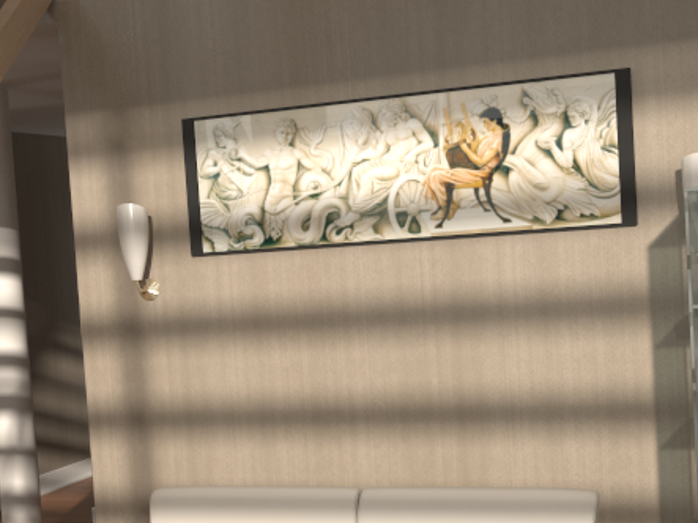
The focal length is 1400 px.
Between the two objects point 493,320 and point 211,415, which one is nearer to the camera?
point 493,320

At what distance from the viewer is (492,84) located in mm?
4639

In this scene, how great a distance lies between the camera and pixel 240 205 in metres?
4.93

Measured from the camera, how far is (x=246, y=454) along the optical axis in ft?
16.3

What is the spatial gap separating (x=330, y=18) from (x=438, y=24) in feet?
1.23

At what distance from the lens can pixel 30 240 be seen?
9.06 m

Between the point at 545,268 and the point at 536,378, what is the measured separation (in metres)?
0.36

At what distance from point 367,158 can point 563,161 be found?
0.65m

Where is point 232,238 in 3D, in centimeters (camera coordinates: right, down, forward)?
(-41, -8, 494)

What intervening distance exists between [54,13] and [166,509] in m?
1.89

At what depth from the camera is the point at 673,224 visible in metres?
4.51

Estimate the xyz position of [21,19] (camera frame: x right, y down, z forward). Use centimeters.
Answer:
(-115, -85, 489)

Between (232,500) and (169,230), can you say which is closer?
(232,500)

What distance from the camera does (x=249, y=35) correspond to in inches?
193

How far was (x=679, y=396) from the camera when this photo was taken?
4.52 m

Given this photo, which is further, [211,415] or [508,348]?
[211,415]

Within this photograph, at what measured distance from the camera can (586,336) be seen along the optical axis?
181 inches

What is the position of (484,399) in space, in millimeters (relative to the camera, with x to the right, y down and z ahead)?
(446, 460, 4703)

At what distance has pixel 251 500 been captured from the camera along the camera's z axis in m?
4.50

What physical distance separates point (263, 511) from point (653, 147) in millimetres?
1671

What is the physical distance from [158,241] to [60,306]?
14.9 ft
